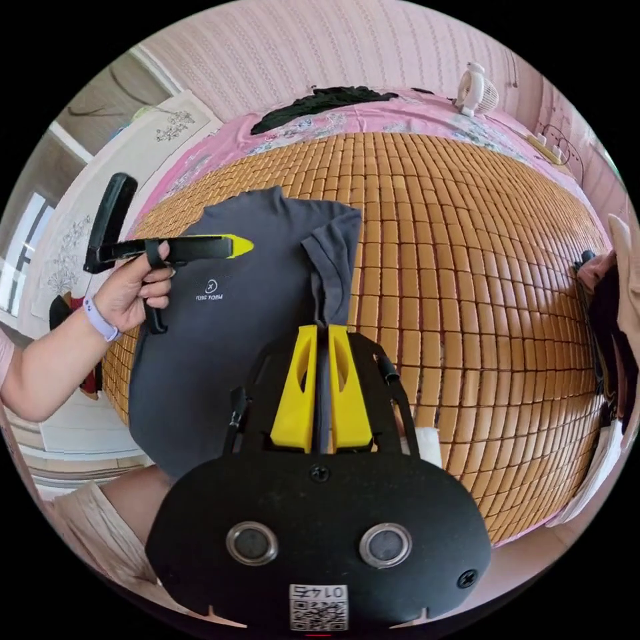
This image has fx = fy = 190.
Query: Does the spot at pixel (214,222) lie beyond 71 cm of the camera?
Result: no
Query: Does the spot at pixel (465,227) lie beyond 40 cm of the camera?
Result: no
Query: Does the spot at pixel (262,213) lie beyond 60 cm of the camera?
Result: no
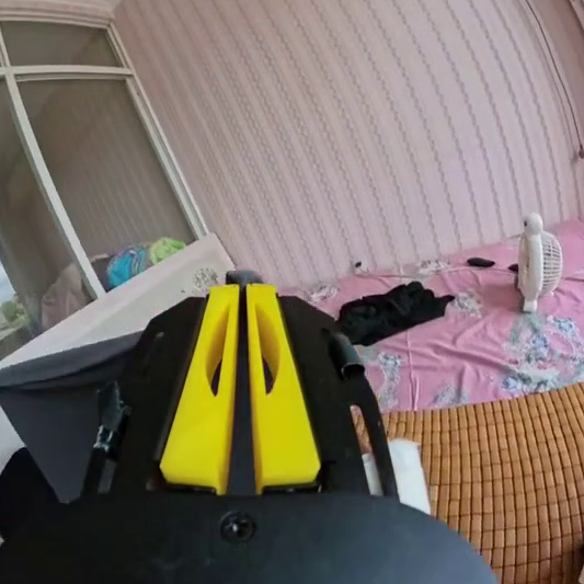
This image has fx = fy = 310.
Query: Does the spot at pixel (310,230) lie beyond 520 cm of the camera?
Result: no
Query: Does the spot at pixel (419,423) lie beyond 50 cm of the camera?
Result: yes
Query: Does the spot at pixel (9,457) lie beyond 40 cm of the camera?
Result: yes
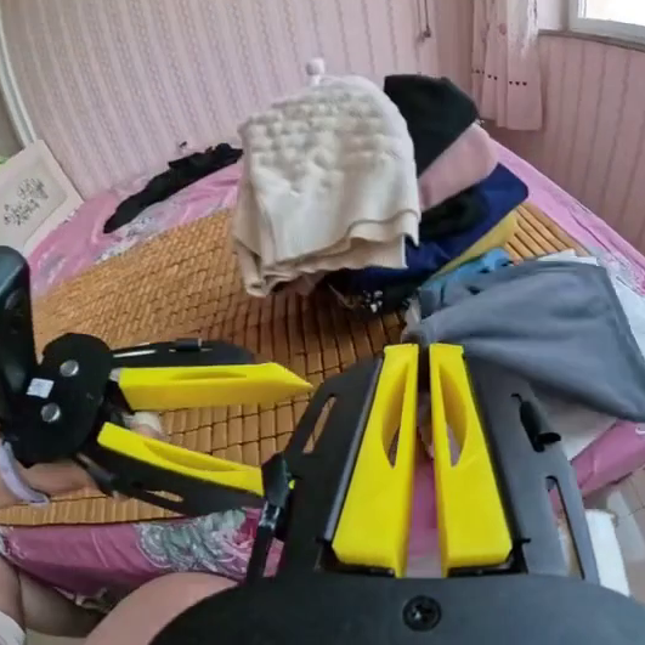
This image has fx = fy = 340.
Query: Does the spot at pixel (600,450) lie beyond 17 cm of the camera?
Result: yes
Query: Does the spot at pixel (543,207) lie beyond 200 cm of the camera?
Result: no
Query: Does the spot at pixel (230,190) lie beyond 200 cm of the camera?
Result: no
